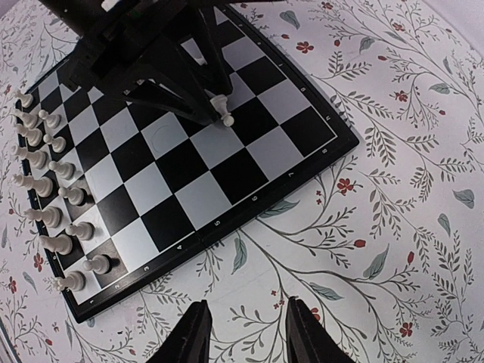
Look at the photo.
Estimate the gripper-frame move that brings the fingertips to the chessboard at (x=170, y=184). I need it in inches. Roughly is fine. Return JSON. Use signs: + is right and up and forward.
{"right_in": -2, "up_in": 0, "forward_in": 4}
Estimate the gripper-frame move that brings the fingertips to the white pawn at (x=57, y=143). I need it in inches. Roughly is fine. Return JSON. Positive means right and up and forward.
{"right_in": -7, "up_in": 1, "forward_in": 5}
